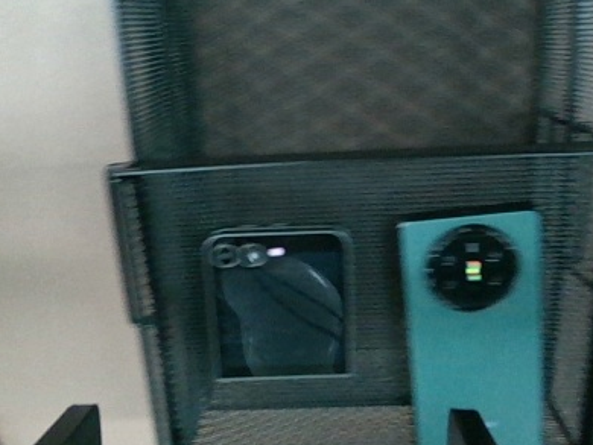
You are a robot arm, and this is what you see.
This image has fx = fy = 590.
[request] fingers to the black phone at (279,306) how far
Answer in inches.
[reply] 5.5
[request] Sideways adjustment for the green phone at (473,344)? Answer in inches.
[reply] right: 3.6
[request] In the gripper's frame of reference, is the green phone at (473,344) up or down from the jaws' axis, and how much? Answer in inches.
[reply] down: 1.0
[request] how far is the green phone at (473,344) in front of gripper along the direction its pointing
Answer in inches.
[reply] 5.3
